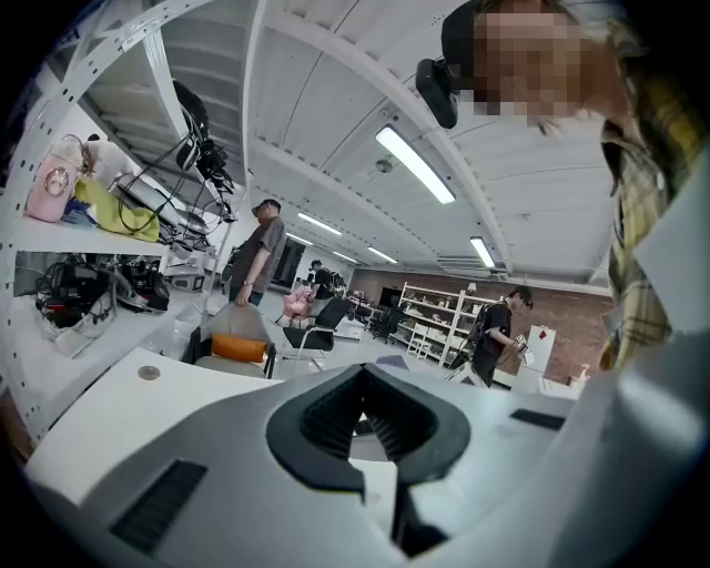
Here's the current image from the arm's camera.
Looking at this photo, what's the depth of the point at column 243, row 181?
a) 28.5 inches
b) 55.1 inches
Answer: b
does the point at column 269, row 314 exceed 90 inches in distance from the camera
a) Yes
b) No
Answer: a
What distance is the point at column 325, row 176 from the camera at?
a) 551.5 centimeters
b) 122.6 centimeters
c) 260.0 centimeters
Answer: c
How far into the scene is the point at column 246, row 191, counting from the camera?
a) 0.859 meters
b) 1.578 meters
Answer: b
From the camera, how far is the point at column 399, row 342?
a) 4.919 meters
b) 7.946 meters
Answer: a
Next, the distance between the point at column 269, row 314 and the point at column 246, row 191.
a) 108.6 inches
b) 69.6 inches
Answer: a
